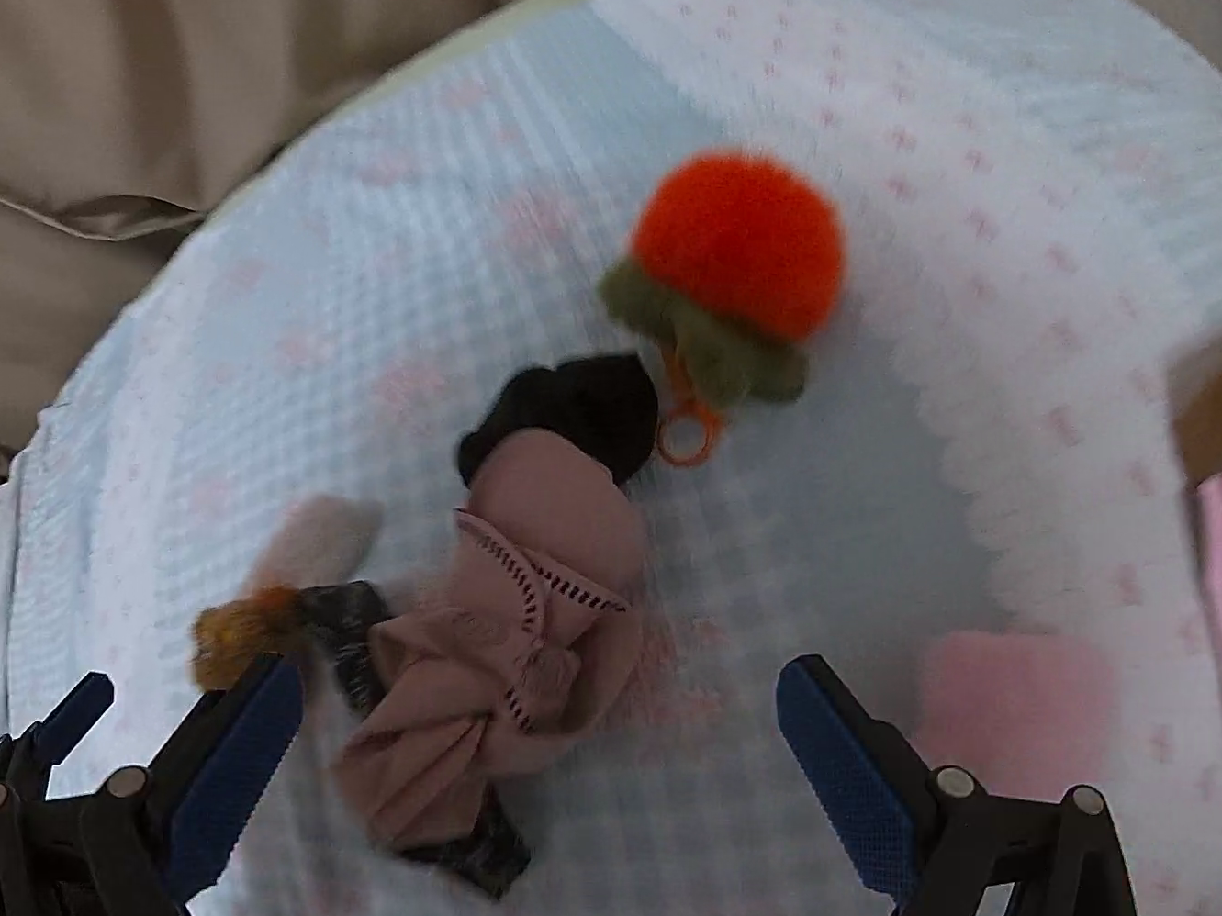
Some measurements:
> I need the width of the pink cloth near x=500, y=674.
2.4 inches
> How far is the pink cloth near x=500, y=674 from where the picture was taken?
6.0 inches
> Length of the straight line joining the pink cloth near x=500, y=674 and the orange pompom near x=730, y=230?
5.8 inches
